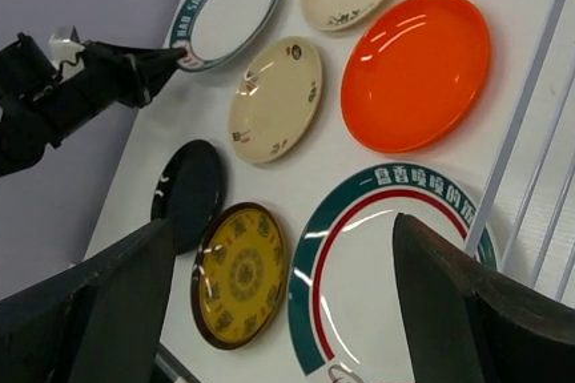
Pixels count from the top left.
To approach the orange-red plate located at (417, 71), should a gripper at the image's centre head left or right in the picture?
Options: right | left
right
For the quickest grab of the orange-red plate located at (417, 71), should the gripper parked at the left or right edge of the picture be used?
Options: right | left
right
